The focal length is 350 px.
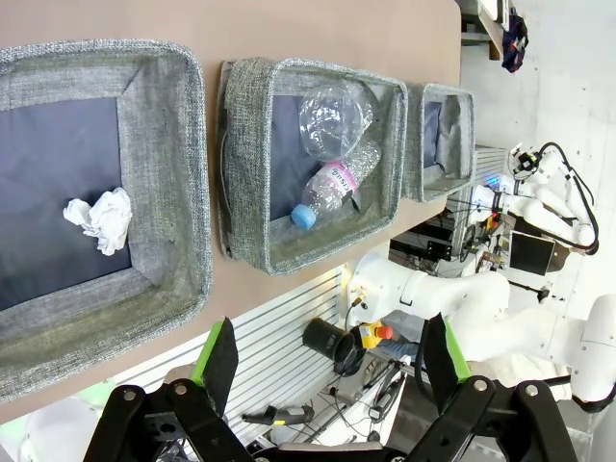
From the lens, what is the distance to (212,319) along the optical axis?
0.41 meters

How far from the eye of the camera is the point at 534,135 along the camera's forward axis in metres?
2.68

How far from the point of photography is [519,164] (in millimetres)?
1445

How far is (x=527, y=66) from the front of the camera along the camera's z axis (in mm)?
2525

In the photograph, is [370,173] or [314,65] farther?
[370,173]

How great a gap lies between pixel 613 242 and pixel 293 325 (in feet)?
10.88

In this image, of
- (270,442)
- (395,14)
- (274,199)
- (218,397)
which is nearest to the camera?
(218,397)

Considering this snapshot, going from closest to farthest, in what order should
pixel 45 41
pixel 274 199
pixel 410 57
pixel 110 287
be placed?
pixel 45 41 → pixel 110 287 → pixel 274 199 → pixel 410 57

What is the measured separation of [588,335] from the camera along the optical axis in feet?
1.70

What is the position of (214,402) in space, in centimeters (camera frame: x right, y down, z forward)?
(-3.4, 5.7, 10.8)

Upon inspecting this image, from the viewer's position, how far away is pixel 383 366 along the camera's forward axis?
43.62 inches

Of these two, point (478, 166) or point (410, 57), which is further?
point (478, 166)

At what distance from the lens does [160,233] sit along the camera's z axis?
1.019 ft

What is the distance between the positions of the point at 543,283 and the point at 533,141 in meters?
1.42

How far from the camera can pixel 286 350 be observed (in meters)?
0.80

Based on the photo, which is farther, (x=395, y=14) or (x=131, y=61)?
(x=395, y=14)

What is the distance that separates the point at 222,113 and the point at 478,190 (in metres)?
1.65

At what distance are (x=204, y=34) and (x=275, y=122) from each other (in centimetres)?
13.7

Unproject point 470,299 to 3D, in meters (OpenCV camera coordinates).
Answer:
(0.375, 0.151, 0.761)

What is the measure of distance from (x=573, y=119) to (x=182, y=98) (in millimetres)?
3416

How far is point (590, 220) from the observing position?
1386mm

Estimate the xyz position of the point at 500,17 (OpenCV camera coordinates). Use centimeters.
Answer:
(106.6, -123.5, 149.9)
